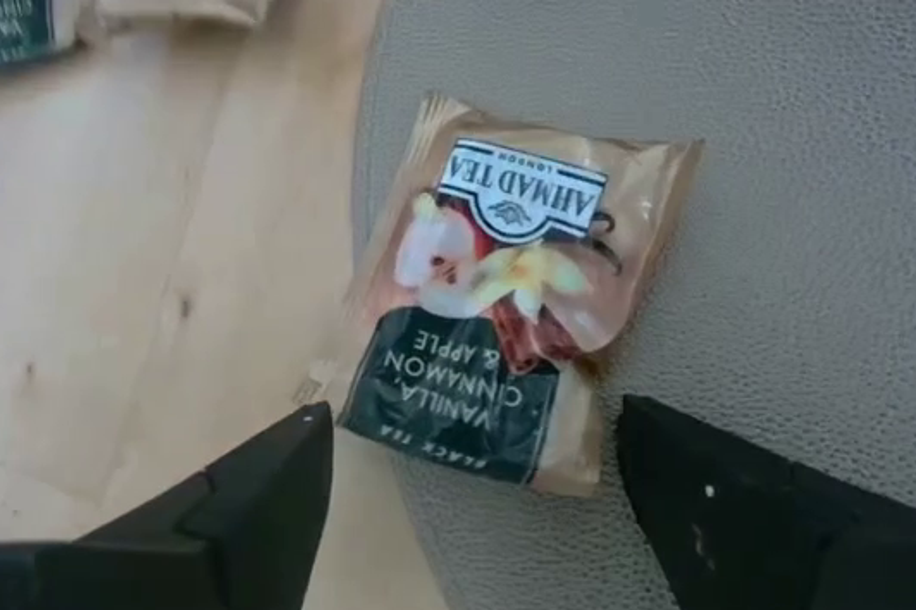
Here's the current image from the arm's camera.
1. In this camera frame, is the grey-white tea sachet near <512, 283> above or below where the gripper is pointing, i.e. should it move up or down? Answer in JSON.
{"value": "up"}
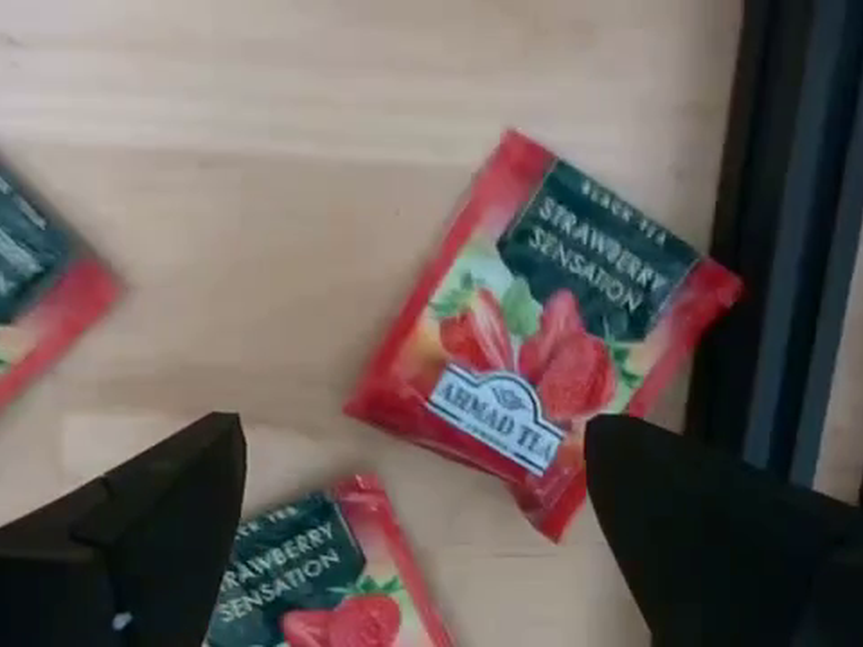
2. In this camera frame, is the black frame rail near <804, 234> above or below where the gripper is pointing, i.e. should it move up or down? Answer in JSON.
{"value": "up"}
